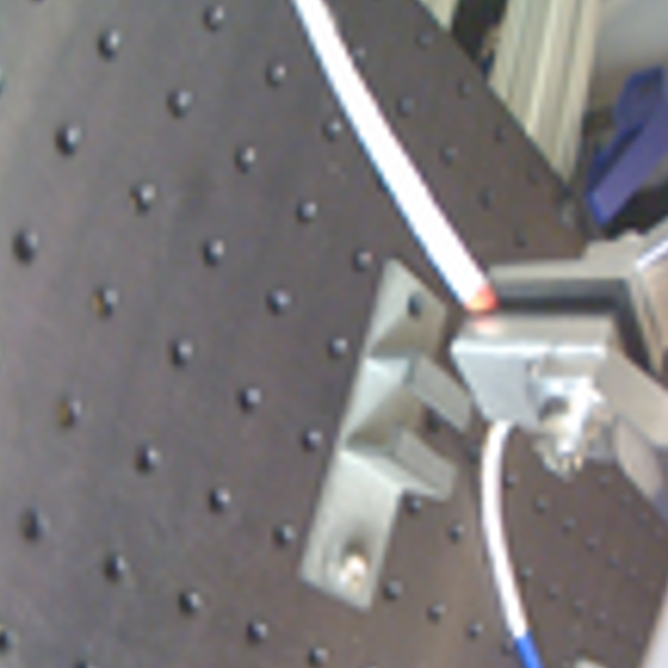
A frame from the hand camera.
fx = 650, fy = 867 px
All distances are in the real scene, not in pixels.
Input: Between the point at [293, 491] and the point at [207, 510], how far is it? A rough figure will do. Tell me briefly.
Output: It comes to 3 cm.
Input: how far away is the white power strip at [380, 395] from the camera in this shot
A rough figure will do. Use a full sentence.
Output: No white power strip in view, so I can't say.
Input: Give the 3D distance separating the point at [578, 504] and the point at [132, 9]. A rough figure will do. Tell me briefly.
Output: Best guess: 25 cm.
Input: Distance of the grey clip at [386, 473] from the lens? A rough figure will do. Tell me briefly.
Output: That's 21 cm.
